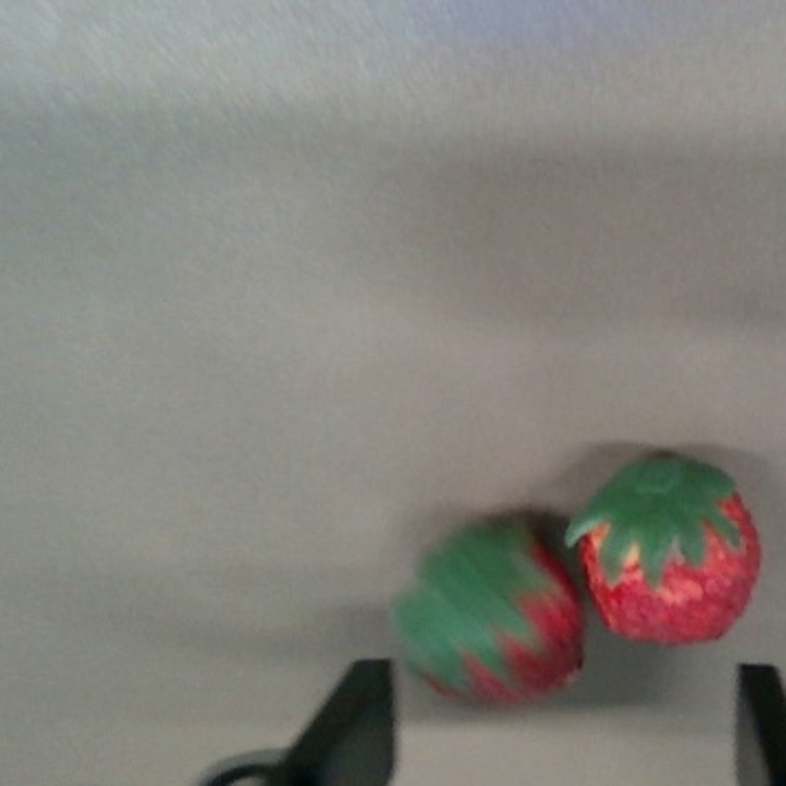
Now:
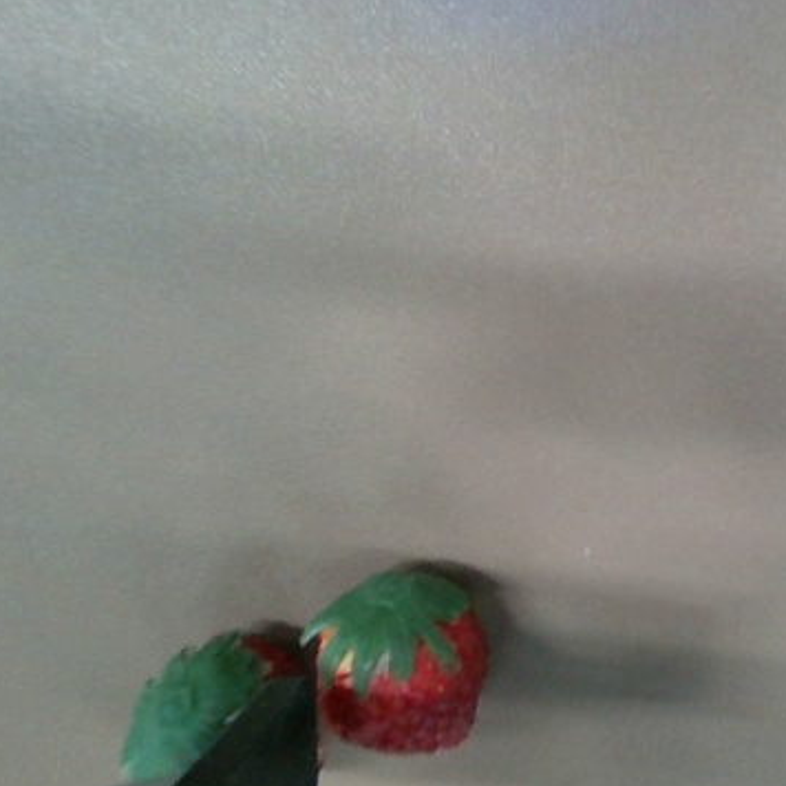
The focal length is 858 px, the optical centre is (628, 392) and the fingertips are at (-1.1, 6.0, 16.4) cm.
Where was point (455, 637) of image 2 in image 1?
[735, 517]
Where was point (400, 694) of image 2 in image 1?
[691, 579]
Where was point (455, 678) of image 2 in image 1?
[740, 559]
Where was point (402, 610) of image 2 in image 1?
[679, 495]
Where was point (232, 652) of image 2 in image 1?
[488, 560]
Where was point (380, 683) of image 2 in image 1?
[673, 570]
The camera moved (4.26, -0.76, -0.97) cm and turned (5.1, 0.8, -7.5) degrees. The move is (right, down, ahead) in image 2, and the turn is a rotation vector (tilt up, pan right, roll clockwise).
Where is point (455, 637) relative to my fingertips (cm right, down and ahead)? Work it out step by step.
In image 1: (735, 517)
Lens distortion: small
Without the rotation = (735, 517) rotated by (-5.1, -0.8, 7.5) degrees = (702, 608)
Shift in x = 702 - 455 = 247 px
Pixels from centre = 702 - 628 = 74 px
Depth = (focal length × move right - pixels from centre × move ahead) / shift = (858 × 4.26 - 74 × (-0.97)) / 247 = (3655.08 - (-71.78)) / 247 = 3726.86 / 247 = 15.1 cm
Right of the camera = (x - centre x) × depth / focal length = (455 - 628) × 15.1 / 858 = -3.0 cm
Down from the camera = (y - centre y) × depth / focal length = (637 - 392) × 15.1 / 858 = 4.3 cm
From the fingertips = (right, down, depth) - fingertips = (-3.0, 4.3, 15.1) - (-1.1, 6.0, 16.4) = (-1.9, -1.7, -1.3) cm
Between the fingers? maybe
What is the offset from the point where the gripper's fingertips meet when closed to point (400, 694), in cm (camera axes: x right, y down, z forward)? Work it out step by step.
In image 1: (691, 579)
Lens distortion: small
Without the rotation = (691, 579) rotated by (-5.1, -0.8, 7.5) degrees = (650, 666)
Shift in x = 650 - 400 = 250 px
Pixels from centre = 650 - 628 = 22 px
Depth = (focal length × move right - pixels from centre × move ahead) / shift = (858 × 4.26 - 22 × (-0.97)) / 250 = (3655.08 - (-21.34)) / 250 = 3676.42 / 250 = 14.7 cm
Right of the camera = (x - centre x) × depth / focal length = (400 - 628) × 14.7 / 858 = -3.9 cm
Down from the camera = (y - centre y) × depth / focal length = (694 - 392) × 14.7 / 858 = 5.2 cm
From the fingertips = (right, down, depth) - fingertips = (-3.9, 5.2, 14.7) - (-1.1, 6.0, 16.4) = (-2.8, -0.8, -1.7) cm
Between the fingers? maybe
